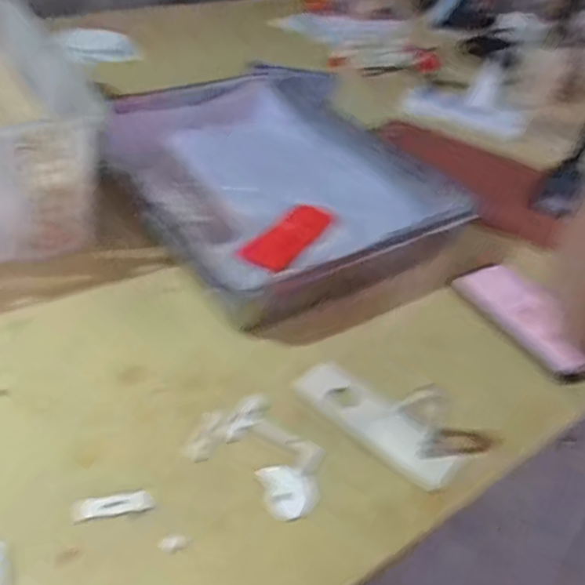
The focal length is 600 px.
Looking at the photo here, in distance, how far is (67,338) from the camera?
0.547 metres

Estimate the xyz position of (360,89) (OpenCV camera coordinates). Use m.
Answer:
(0.122, -0.366, 1.086)

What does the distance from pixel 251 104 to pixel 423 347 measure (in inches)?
19.33

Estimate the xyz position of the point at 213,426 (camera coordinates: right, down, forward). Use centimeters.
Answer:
(-6.4, 10.9, 48.9)

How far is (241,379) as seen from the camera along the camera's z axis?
0.531m

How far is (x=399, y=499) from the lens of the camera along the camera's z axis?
1.495 ft

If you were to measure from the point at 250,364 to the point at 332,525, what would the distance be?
0.170 meters

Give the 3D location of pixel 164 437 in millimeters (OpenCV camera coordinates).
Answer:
(-102, 115, 477)

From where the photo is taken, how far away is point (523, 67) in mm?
1099

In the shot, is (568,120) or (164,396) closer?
(164,396)

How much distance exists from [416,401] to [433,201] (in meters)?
0.326

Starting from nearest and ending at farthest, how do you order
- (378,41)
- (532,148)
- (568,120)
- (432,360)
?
(432,360) < (532,148) < (568,120) < (378,41)

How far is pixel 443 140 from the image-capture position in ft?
3.227

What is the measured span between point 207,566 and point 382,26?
1270mm

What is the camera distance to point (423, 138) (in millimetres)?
998

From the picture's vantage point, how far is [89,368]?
1.718 feet

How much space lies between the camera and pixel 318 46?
4.417 ft

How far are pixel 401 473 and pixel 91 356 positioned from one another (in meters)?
0.285

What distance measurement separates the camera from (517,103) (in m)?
1.161

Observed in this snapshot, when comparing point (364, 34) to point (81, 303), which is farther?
point (364, 34)

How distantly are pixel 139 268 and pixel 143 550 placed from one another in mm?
314

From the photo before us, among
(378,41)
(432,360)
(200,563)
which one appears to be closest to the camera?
(200,563)
